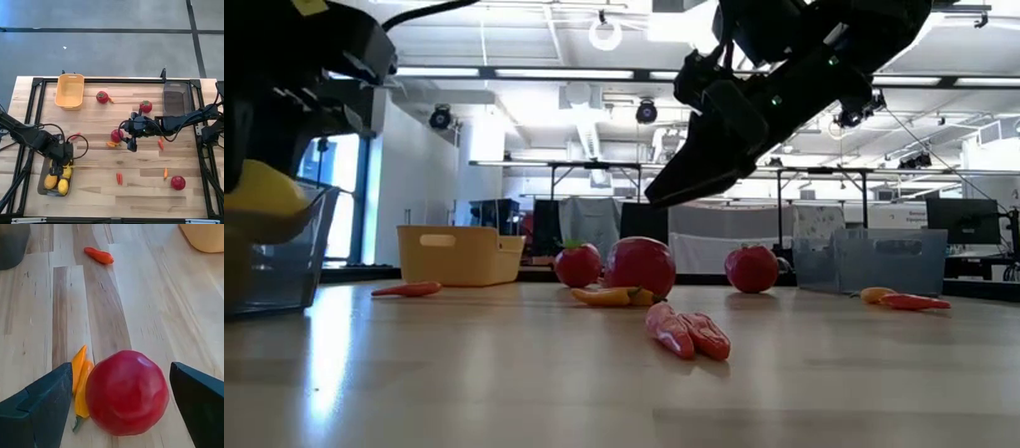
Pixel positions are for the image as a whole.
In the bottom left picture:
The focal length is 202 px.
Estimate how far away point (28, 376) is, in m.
0.21
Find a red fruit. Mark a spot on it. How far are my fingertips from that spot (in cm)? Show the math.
Where the fingertips would meet: pixel (126, 371), depth ≈ 10.9 cm
Red fruit: pixel (126, 392), depth ≈ 14.1 cm
Ahead = object depth - fingertip depth = 14.1 - 10.9 = 3.2 cm
Right of the fingertips ≈ 0.3 cm
Down from the fingertips ≈ 2.0 cm
Distance = √(ahead² + right² + down²) = √(3.2² + 0.3² + 2.0²) = 3.8 cm
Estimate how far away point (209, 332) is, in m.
0.23
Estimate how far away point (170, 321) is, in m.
0.24
